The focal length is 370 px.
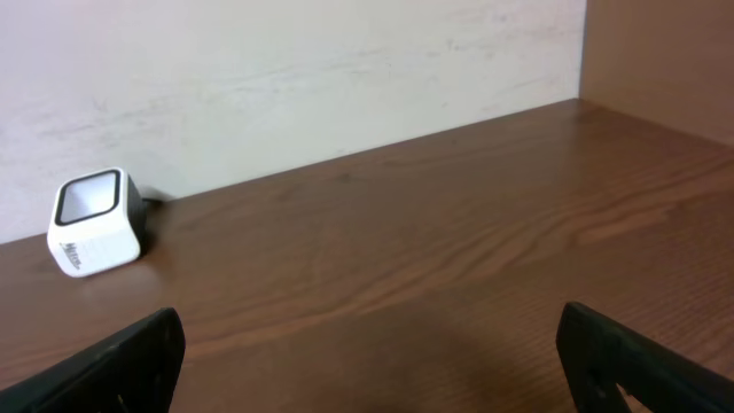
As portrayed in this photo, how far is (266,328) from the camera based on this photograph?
332 mm

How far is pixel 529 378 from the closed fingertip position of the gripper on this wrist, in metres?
0.212

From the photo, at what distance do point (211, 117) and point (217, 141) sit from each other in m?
0.037

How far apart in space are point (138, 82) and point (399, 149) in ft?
1.292

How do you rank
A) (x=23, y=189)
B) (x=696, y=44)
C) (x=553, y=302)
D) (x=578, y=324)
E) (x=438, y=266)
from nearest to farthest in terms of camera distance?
(x=578, y=324), (x=553, y=302), (x=438, y=266), (x=696, y=44), (x=23, y=189)

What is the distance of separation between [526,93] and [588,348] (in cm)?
67.2

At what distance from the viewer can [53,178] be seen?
1.746ft

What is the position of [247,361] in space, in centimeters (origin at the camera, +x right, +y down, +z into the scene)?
(-9.6, 12.9, 30.4)

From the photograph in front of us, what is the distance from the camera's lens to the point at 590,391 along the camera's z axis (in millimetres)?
84

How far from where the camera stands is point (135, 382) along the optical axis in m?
0.075

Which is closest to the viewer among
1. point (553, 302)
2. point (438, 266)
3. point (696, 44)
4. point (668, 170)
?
point (553, 302)

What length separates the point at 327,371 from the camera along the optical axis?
284 mm

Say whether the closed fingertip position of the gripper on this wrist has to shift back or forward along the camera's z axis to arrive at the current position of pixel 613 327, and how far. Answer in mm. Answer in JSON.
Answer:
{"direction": "back", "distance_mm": 18}

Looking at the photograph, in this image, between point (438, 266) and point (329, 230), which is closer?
point (438, 266)

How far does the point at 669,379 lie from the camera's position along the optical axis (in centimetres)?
6.2

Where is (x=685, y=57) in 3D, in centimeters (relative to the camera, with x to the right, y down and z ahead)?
(43.2, -19.7, 49.5)

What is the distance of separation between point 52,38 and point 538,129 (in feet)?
2.273

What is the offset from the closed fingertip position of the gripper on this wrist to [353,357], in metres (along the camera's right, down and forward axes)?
(-0.008, 0.085, 0.197)

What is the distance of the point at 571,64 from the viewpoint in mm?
660

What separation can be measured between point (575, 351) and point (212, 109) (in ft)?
1.834

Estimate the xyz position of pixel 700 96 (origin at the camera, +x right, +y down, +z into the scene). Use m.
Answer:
(0.445, -0.143, 0.487)

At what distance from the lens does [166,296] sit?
39.3cm

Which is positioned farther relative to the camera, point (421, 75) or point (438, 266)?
point (421, 75)

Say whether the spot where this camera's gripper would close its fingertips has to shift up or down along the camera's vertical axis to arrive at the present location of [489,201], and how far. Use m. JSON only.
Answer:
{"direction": "up", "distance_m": 0.039}

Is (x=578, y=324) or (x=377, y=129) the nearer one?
(x=578, y=324)

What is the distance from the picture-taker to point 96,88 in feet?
1.621

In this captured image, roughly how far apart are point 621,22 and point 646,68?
0.084 m
